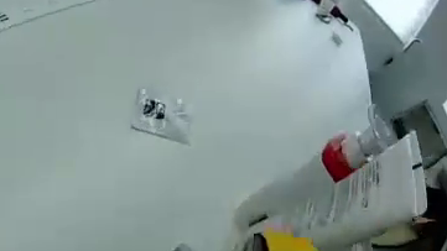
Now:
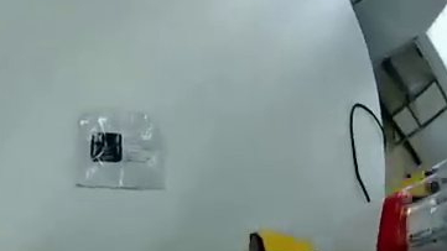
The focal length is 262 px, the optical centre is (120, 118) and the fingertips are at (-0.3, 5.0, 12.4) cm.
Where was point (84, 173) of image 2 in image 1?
[138, 119]
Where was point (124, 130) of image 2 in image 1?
[167, 102]
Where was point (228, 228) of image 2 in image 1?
[232, 186]
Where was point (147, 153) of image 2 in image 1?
[181, 121]
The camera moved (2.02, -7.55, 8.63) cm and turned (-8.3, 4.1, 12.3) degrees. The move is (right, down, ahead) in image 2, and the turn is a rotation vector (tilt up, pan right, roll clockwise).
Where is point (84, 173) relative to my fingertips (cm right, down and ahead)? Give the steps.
In image 1: (138, 119)
Lens distortion: small
With the camera's turn undone = (138, 119) rotated by (8.3, -4.1, -12.3) degrees = (115, 79)
Disparity in y = 79 − 173 = -94 px
Pixels from centre = 79 − 118 = -39 px
Depth = (focal length × move down − pixels from centre × move ahead) / disparity = (262 × (-7.55) − (-39) × 8.63) / (-94) = (-1978.1 − (-336.57)) / (-94) = -1641.53 / (-94) = 17.5 cm
Right of the camera = (x − centre x) × depth / focal length = (84 − 120) × 17.5 / 262 = -2.4 cm
Down from the camera = (y − centre y) × depth / focal length = (173 − 118) × 17.5 / 262 = 3.7 cm
Offset = (right, down, depth) − fingertips = (-2.4, 3.7, 17.5) − (-0.3, 5.0, 12.4) = (-2.1, -1.3, 5.1) cm
Between the fingers? no
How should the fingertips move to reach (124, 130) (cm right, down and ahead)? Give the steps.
In image 1: (167, 102)
Lens distortion: small
With the camera's turn undone = (167, 102) rotated by (8.3, -4.1, -12.3) degrees = (140, 56)
Disparity in y = 56 − 130 = -74 px
Pixels from centre = 56 − 118 = -62 px
Depth = (focal length × move down − pixels from centre × move ahead) / disparity = (262 × (-7.55) − (-62) × 8.63) / (-74) = (-1978.1 − (-535.06)) / (-74) = -1443.04 / (-74) = 19.5 cm
Right of the camera = (x − centre x) × depth / focal length = (124 − 120) × 19.5 / 262 = 0.3 cm
Down from the camera = (y − centre y) × depth / focal length = (130 − 118) × 19.5 / 262 = 0.9 cm
Offset = (right, down, depth) − fingertips = (0.3, 0.9, 19.5) − (-0.3, 5.0, 12.4) = (0.6, -4.1, 7.1) cm
Between the fingers? no
